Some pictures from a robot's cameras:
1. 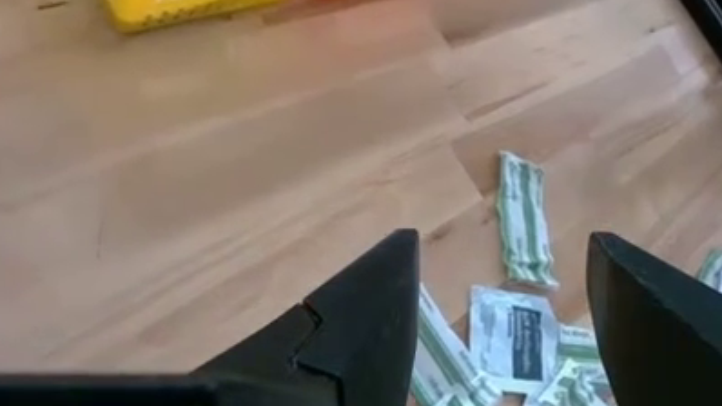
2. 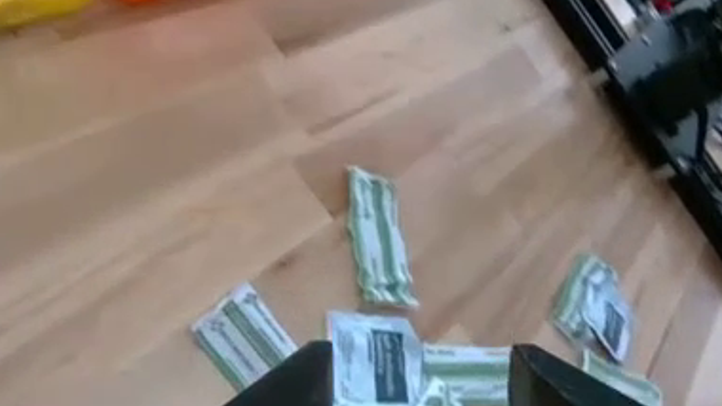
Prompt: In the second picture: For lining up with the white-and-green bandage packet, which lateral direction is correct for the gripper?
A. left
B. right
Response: A.

